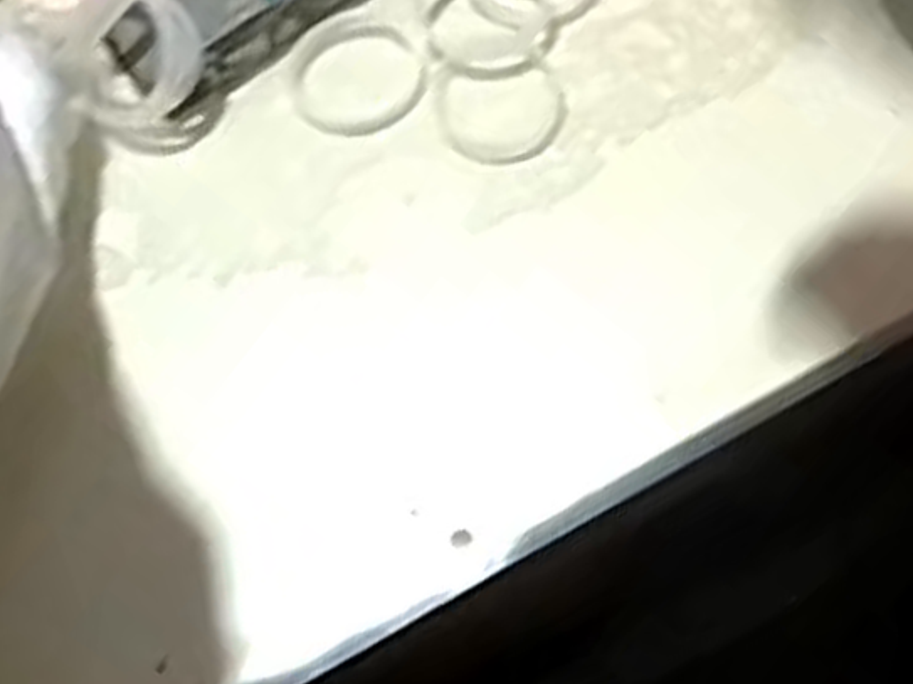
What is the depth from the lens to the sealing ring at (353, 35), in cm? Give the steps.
Edge pixels: (288, 73), (429, 73)
True span across the view: about 6.6 cm
Span in pixels = 429 - 288 = 141 px
Focal length: about 1320 px
Distance from the camera = focal length * true span / span in pixels = 1320 * 6.6 / 141 = 61.8 cm
